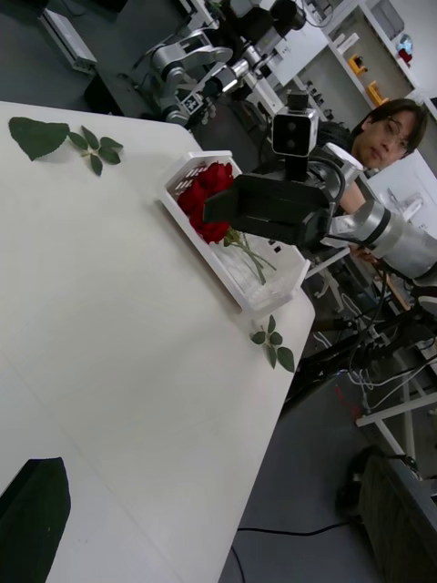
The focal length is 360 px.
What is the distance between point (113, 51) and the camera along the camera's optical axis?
306.1 cm

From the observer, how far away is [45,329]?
0.43 meters

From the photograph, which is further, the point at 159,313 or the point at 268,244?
the point at 268,244

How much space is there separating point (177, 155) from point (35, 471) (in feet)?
3.20

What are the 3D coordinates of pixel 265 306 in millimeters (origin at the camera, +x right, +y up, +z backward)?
(102, -31, -750)

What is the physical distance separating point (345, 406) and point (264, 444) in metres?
2.53

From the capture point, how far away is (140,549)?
14.89 inches

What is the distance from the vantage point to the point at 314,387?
3.884 feet

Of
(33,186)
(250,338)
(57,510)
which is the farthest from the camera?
(250,338)

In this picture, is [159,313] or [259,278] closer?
[159,313]

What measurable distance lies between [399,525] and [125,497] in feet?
1.25

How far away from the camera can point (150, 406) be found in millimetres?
482

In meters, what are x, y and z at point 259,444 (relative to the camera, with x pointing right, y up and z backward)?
(0.072, -0.262, -0.608)

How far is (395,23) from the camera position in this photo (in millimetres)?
4615

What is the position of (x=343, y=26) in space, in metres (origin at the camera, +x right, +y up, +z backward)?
(1.736, 3.625, -4.823)

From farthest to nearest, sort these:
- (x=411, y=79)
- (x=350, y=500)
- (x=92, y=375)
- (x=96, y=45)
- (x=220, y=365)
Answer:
(x=411, y=79)
(x=96, y=45)
(x=350, y=500)
(x=220, y=365)
(x=92, y=375)

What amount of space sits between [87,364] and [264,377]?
39.3cm

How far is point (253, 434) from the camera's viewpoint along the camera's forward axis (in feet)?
2.01

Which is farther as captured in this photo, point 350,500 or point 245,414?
point 350,500

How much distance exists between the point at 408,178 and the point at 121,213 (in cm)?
284.2

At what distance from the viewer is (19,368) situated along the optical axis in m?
0.38

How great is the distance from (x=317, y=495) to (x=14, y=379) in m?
2.10

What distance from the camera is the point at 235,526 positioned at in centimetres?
48.5
